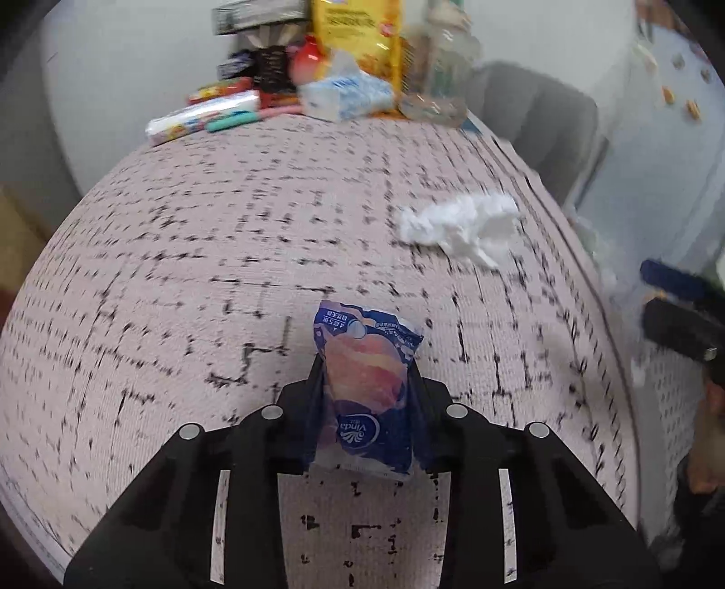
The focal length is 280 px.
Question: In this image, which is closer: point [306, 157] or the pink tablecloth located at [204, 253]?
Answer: the pink tablecloth located at [204, 253]

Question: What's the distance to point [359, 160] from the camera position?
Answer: 11.0 inches

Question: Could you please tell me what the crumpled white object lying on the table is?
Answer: It looks like a crumpled tissue.

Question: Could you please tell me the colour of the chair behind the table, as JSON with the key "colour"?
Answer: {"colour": "grey"}

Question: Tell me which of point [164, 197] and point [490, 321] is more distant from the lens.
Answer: point [164, 197]

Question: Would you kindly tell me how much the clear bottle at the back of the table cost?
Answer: I'm sorry, but I can't tell the bottle's price from this photo.

